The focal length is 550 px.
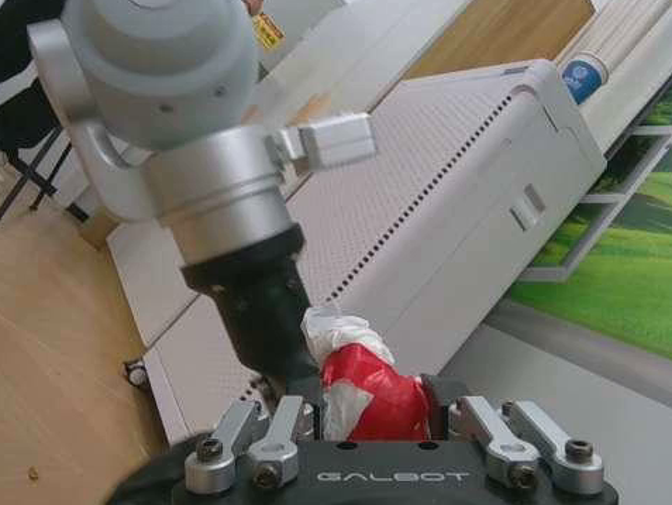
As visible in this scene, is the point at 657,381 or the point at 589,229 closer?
the point at 657,381

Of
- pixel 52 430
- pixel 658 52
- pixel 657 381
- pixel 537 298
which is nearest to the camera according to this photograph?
pixel 52 430

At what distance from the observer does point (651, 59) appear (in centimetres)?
149.3

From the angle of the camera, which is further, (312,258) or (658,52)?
(658,52)

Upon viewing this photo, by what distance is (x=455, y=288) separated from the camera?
1050mm

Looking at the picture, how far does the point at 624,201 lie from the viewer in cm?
136.0

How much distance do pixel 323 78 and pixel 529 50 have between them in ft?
2.453

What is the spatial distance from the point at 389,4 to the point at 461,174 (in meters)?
1.467

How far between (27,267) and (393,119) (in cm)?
104.9

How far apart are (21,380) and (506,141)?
37.06 inches

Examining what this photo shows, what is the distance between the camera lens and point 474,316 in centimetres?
108.3

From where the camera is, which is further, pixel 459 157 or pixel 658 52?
pixel 658 52

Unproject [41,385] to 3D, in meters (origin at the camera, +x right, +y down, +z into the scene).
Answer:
(-0.504, 0.229, 0.945)

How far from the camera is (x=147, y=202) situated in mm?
281

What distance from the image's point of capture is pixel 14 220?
6.131 ft

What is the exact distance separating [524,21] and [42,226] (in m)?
1.884

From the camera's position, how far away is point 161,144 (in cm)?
28.0

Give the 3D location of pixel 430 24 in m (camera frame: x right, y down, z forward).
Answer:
(0.285, -0.685, 1.668)

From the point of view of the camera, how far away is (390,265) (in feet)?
3.201

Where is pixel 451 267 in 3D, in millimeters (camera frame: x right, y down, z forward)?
(218, 28, 1036)

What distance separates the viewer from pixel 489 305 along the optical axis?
109.9 cm

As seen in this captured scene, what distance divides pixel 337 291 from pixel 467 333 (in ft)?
0.969

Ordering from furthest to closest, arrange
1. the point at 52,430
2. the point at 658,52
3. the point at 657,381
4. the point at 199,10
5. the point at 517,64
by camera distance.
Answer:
the point at 658,52
the point at 517,64
the point at 657,381
the point at 52,430
the point at 199,10
